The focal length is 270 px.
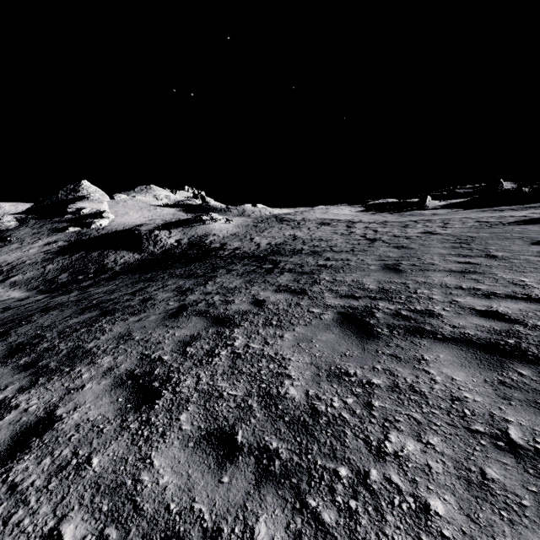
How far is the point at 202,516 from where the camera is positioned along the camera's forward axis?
1.67 meters

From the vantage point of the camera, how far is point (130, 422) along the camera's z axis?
104 inches

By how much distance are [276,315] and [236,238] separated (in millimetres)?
24014

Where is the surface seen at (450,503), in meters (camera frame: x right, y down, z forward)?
(1.05, 1.36, 1.57)

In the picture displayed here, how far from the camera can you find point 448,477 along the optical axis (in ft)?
5.65

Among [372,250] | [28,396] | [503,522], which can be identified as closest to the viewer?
[503,522]

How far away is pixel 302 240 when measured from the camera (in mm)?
19828

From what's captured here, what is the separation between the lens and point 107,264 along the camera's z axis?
24938mm

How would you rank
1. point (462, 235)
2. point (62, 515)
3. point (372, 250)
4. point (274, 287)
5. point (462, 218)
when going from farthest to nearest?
point (462, 218) > point (462, 235) > point (372, 250) > point (274, 287) > point (62, 515)

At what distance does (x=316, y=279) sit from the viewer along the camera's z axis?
7617 mm

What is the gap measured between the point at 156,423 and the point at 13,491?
3.37ft

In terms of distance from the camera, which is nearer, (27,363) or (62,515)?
(62,515)

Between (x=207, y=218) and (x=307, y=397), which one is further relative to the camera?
(x=207, y=218)

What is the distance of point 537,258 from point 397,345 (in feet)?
21.2

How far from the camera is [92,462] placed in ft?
7.22

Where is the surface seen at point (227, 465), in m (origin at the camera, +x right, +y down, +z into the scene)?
(-0.32, 1.46, 2.02)

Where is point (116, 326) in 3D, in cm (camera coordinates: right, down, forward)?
(-332, 124, 586)

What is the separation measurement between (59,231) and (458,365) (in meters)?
58.3

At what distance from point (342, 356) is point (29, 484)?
10.1ft

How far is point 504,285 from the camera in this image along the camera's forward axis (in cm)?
520

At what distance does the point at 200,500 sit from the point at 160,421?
1021mm

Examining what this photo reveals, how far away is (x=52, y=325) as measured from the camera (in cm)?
700

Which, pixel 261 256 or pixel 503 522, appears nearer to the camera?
pixel 503 522
